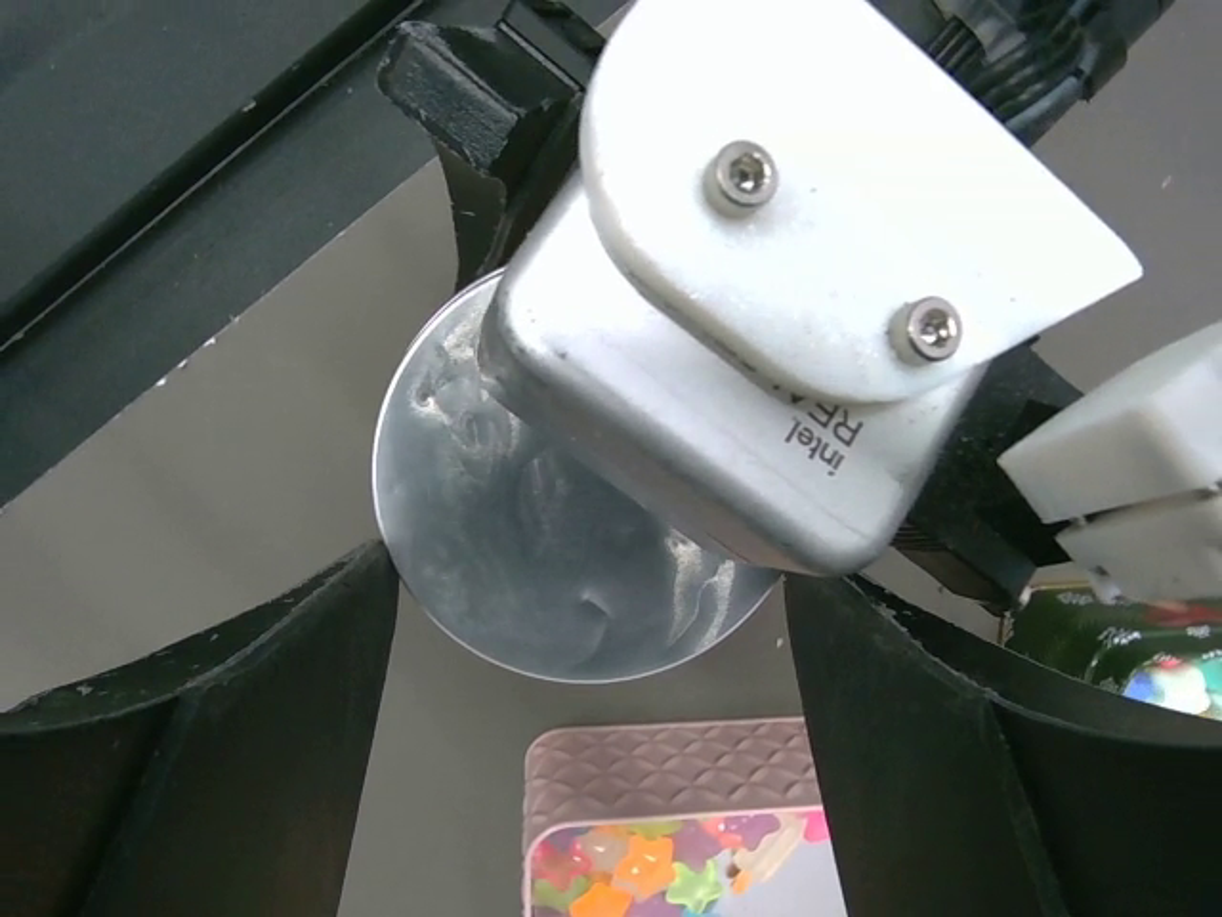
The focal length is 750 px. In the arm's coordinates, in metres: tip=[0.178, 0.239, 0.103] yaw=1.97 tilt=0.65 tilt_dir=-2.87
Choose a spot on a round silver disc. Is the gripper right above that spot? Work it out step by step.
Round silver disc: at (537, 564)
Where the gripper would land: (592, 566)
Offset right in the image: about -0.011 m
Offset up in the image: about 0.003 m
Image right, in the arm's axes = (cos(yaw), sin(yaw)) = (cos(1.97), sin(1.97)) = (-0.389, 0.921)
Image up, in the arm's axes = (-sin(yaw), cos(yaw)) = (-0.921, -0.389)
Move = offset right * image right + offset up * image up = -0.011 * (-0.389, 0.921) + 0.003 * (-0.921, -0.389) = (0.002, -0.011) m
Target = tip + move = (0.178, 0.239) + (0.002, -0.011) = (0.180, 0.228) m
Length of the move = sqrt(0.002^2 + (-0.011)^2) = 0.011 m
Lined up (within 0.02 m)? 0.011 < 0.02, so yes
